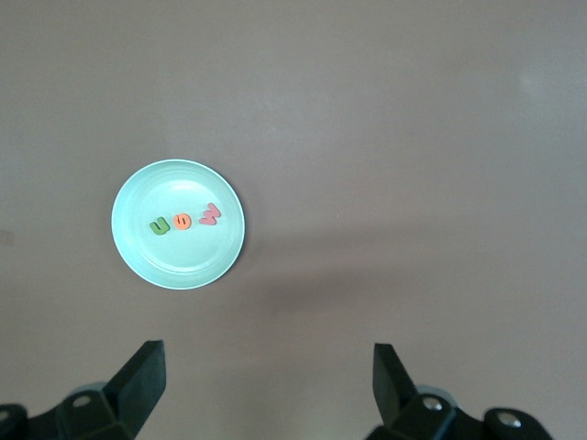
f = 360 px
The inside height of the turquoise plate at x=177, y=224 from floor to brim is 0.02 metres.
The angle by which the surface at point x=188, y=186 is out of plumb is 89°.
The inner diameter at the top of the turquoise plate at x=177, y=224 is 0.19 metres.
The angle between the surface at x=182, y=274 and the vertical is 58°.
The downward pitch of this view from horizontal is 83°.
